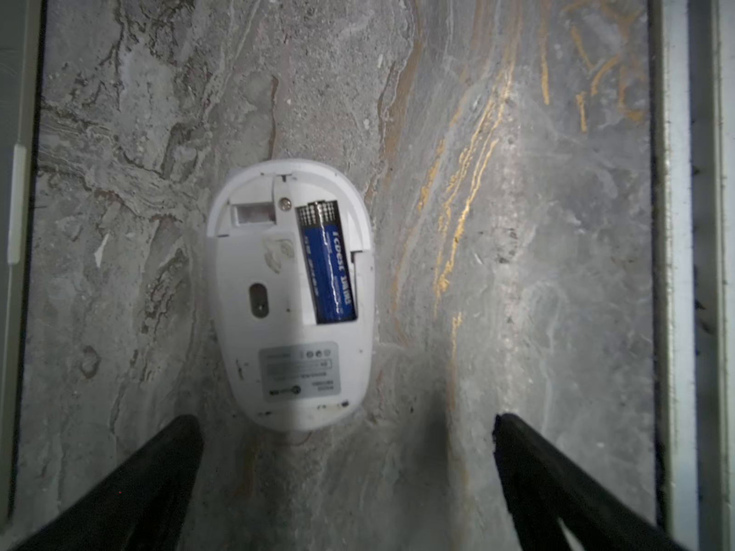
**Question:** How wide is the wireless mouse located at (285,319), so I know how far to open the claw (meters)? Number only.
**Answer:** 0.06

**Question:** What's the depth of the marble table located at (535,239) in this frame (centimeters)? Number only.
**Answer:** 13

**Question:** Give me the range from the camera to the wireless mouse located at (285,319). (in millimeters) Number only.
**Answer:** 111

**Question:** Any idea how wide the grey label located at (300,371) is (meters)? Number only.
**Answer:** 0.02

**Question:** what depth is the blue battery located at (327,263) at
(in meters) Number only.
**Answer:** 0.11

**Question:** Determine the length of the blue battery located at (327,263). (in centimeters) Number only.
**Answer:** 4

